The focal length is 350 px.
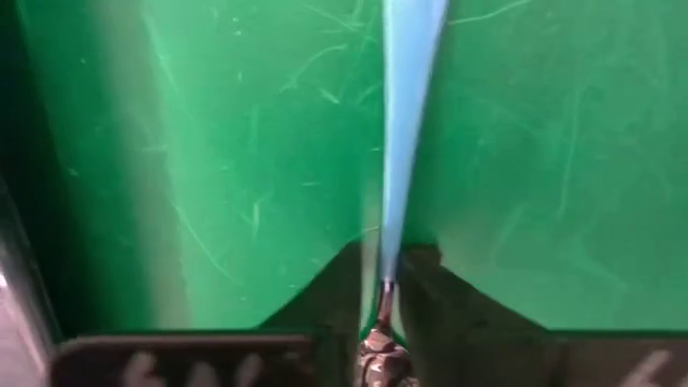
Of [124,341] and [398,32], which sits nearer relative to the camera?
[124,341]

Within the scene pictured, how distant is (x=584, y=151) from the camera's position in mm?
99

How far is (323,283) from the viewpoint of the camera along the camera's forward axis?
0.251 feet

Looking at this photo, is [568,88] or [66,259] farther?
[66,259]

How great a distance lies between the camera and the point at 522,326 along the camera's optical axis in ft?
0.190

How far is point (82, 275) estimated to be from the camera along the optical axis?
12.3 centimetres

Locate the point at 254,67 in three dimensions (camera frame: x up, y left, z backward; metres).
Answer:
(0.035, 0.025, -0.094)

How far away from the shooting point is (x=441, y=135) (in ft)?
0.325

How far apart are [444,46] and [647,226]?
0.287 feet

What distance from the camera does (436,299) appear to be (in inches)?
2.72

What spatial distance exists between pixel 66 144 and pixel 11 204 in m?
0.022

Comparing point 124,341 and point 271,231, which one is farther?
point 271,231

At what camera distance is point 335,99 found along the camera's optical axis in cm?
9.7

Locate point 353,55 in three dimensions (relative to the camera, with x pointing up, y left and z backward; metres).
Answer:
(0.037, -0.002, -0.092)

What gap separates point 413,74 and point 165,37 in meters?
0.067

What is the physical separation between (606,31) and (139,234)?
0.153 metres

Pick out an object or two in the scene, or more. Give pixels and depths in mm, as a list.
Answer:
- spoon (403, 128): 88 mm

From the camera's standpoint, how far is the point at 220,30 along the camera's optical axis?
0.298ft
